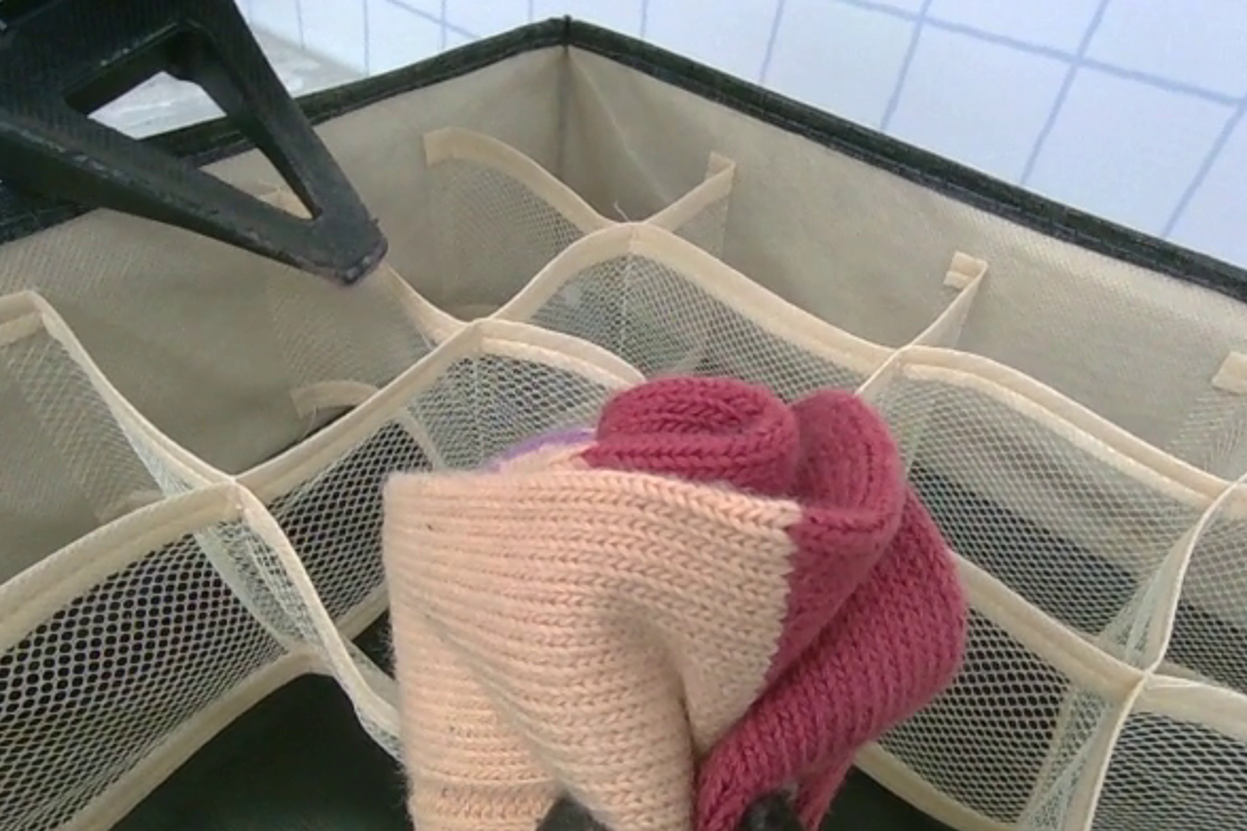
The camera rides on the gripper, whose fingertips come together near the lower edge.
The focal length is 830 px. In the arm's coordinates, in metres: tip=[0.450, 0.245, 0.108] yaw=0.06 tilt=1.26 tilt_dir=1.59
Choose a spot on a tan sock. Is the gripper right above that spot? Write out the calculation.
Tan sock: at (603, 615)
Going straight down, the gripper lands at: (668, 813)
Error right in the image ≈ -0.009 m
Error up in the image ≈ 0.004 m
Image right, in the arm's axes = (cos(yaw), sin(yaw)) = (cos(0.06), sin(0.06)) = (0.998, 0.060)
Image up, in the arm's axes = (-sin(yaw), cos(yaw)) = (-0.060, 0.998)
Move = error right * image right + error up * image up = -0.009 * (0.998, 0.060) + 0.004 * (-0.060, 0.998) = (-0.009, 0.003) m
New position = tip + move = (0.450, 0.245) + (-0.009, 0.003) = (0.441, 0.248) m
Length of the move = sqrt((-0.009)^2 + 0.003^2) = 0.009 m
Lined up (within 0.02 m)? 0.009 < 0.02, so yes
